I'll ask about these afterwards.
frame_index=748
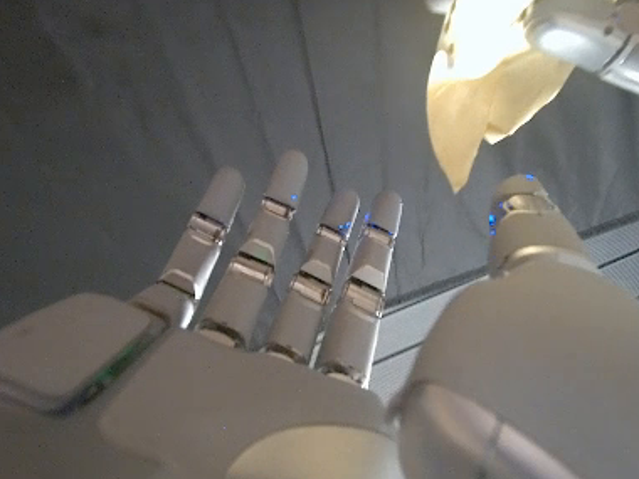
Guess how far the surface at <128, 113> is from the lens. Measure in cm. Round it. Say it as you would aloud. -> fifty-two centimetres
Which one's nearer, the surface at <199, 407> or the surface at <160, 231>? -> the surface at <199, 407>
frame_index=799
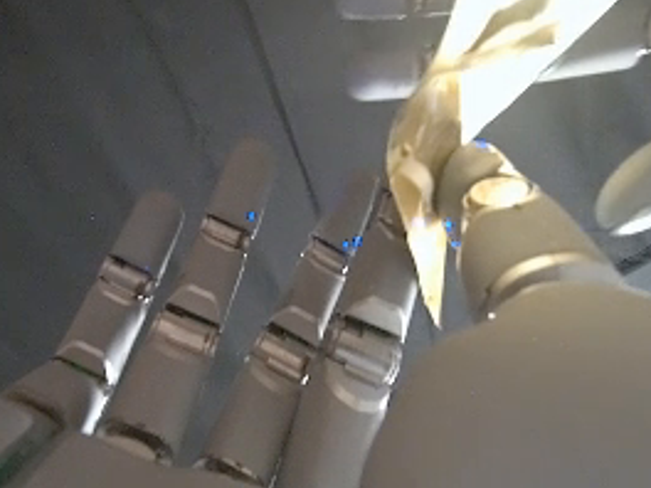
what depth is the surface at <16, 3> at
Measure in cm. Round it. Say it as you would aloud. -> forty-six centimetres
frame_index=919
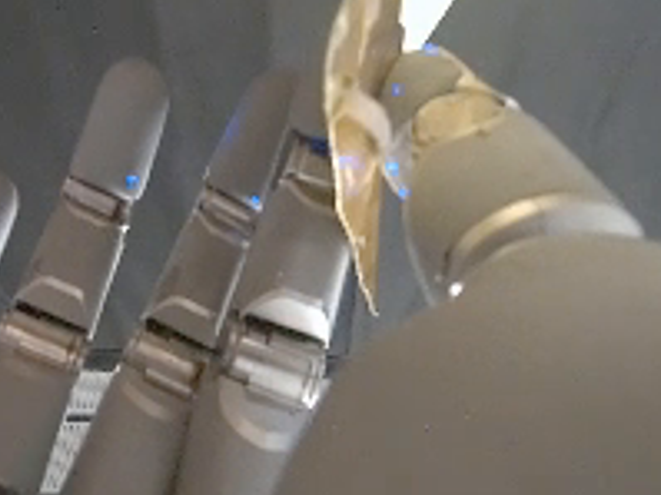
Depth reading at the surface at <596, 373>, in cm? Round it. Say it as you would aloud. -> six centimetres
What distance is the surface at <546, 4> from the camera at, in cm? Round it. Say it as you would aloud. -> sixty centimetres
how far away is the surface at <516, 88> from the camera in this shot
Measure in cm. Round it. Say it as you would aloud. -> sixty-four centimetres
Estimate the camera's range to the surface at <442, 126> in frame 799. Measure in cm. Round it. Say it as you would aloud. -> twelve centimetres
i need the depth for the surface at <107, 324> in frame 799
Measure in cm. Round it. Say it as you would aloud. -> twelve centimetres
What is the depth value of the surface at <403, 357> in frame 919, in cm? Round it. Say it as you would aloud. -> seven centimetres
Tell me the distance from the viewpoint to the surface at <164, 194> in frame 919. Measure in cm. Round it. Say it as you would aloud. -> sixty-six centimetres
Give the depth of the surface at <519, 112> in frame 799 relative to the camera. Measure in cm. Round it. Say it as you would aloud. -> seventy-three centimetres
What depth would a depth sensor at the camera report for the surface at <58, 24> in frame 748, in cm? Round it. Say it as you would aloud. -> forty-five centimetres
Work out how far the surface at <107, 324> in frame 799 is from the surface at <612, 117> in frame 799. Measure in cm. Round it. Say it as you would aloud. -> eighty-two centimetres
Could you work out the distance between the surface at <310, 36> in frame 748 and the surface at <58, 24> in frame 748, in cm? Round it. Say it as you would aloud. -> thirty-one centimetres
